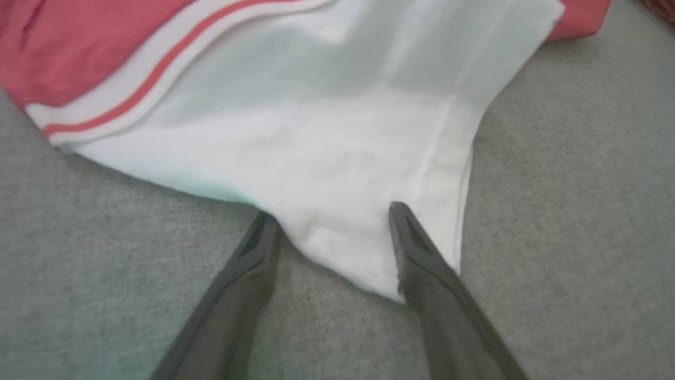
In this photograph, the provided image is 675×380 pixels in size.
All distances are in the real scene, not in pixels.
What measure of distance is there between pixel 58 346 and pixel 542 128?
194 mm

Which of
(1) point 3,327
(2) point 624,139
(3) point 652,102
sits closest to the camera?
(1) point 3,327

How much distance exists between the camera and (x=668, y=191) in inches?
6.13

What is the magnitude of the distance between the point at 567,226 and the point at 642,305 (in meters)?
0.041

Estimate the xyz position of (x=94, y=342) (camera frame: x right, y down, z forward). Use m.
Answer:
(-0.056, 0.035, 0.071)

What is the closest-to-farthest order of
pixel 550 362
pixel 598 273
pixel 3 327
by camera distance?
1. pixel 3 327
2. pixel 550 362
3. pixel 598 273

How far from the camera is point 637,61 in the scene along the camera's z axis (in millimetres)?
215

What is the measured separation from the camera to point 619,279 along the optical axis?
122 millimetres

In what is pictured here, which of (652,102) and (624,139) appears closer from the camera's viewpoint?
(624,139)

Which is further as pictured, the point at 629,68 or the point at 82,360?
the point at 629,68

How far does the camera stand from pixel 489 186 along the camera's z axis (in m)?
0.125

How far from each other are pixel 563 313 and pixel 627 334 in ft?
0.097

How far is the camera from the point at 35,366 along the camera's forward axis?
66 mm

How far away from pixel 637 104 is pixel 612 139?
0.170ft

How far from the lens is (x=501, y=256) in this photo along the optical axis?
0.365 feet

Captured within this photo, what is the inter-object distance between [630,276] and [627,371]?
0.124 ft

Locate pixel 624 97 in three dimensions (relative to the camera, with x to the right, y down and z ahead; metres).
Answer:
(0.175, -0.056, 0.187)

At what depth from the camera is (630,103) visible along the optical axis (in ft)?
0.605

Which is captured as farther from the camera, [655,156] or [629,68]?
[629,68]

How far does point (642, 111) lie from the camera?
18.5 centimetres

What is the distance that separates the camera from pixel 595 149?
0.508 feet

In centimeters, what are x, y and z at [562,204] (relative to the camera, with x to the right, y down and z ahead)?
(9.4, 0.6, 13.1)

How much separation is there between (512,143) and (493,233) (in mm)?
50
